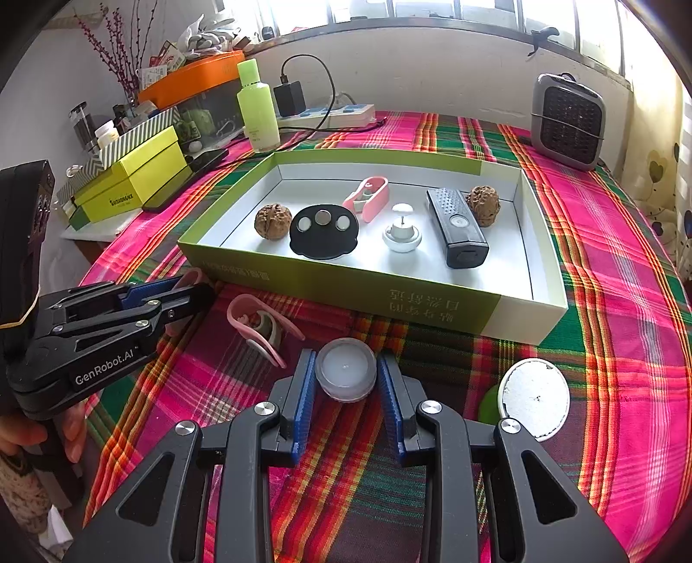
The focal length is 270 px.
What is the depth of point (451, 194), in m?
0.171
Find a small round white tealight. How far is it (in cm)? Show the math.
Position in the image: (345, 375)
Edges: (344, 338), (347, 403)
Span in pixels = √((347 - 344)² + (403 - 338)²) = 65 px
Actual span ≈ 3.0 cm
Depth = focal length · actual span / span in pixels = 270 · 3.0 / 65 = 12.5 cm
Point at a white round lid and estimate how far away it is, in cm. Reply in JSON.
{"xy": [534, 399], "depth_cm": 7.5}
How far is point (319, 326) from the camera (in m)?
0.147
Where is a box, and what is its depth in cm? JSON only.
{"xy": [526, 312], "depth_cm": 10.1}
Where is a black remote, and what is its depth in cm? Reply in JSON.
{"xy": [456, 228], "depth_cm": 14.9}
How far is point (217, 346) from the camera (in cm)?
14.8
